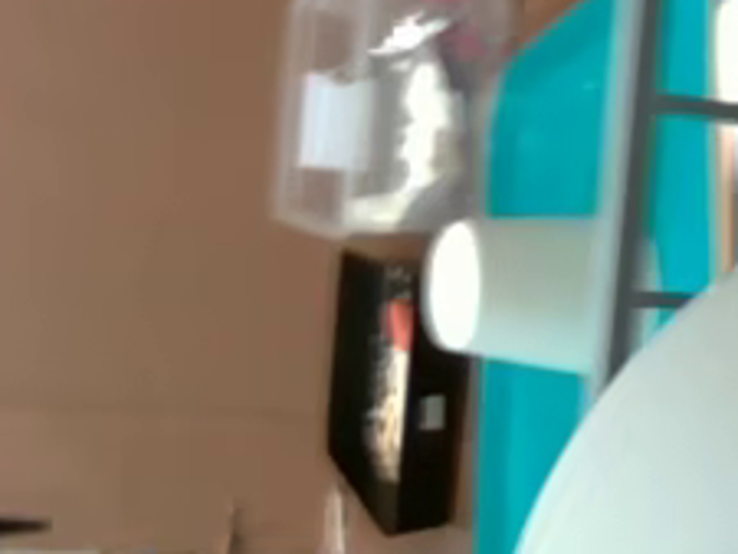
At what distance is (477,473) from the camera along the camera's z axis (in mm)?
632

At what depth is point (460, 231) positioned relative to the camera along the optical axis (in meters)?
0.469

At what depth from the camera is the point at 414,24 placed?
0.668 m

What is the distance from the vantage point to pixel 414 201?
27.71 inches

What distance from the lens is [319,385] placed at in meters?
1.091

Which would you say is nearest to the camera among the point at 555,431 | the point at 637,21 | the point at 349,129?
the point at 637,21

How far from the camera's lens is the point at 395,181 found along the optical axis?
72.3 cm

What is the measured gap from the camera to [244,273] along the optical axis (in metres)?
1.065

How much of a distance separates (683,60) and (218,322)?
2.239 feet

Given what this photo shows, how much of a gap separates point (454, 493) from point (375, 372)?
0.175 metres

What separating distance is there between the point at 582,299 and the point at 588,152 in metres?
0.128

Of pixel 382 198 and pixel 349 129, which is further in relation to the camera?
pixel 349 129

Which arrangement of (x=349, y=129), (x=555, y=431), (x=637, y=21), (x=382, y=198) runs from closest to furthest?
(x=637, y=21), (x=555, y=431), (x=382, y=198), (x=349, y=129)

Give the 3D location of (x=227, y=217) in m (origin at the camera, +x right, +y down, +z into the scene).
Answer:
(-0.130, -0.055, 1.058)

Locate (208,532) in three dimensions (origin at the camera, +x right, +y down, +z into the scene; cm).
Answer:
(-15.7, 25.7, 108.0)

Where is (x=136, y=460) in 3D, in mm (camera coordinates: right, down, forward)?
(-220, 180, 1059)

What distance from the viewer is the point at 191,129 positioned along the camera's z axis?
104.4 cm

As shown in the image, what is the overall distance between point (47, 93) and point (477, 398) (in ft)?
1.759

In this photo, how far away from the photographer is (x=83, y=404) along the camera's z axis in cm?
104.4

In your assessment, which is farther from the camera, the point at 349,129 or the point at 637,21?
the point at 349,129

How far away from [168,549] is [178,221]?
0.323 m

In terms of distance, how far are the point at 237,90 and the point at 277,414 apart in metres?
0.318
